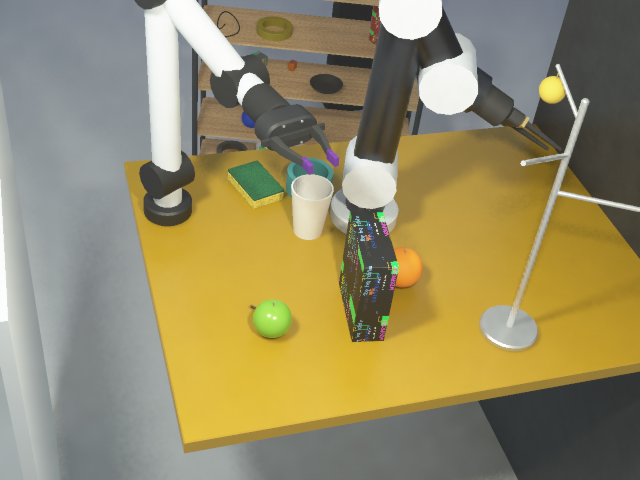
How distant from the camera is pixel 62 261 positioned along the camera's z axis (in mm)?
3006

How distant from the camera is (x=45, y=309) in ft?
9.327

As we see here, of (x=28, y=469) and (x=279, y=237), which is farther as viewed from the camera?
(x=279, y=237)

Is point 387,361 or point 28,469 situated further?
point 387,361

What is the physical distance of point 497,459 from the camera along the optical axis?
2.585 m

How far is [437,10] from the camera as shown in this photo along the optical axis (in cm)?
151.7

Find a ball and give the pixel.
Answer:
(551, 90)

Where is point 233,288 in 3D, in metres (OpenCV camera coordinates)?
(-0.161, 0.090, 1.710)

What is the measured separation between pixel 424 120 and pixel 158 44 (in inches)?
93.15

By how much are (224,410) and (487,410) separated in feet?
4.465

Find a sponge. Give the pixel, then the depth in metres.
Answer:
[255,184], 1.904 metres

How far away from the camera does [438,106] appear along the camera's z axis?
1.661m

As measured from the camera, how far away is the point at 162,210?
180.2 centimetres

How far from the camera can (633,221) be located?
1.889 metres

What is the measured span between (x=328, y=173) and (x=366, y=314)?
1.405ft

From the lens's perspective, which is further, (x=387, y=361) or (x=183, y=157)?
(x=183, y=157)

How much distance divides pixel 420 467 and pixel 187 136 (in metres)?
1.669

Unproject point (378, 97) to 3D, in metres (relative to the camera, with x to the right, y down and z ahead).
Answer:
(0.106, -0.258, 1.664)

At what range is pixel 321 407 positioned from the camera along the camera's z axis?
1523 millimetres
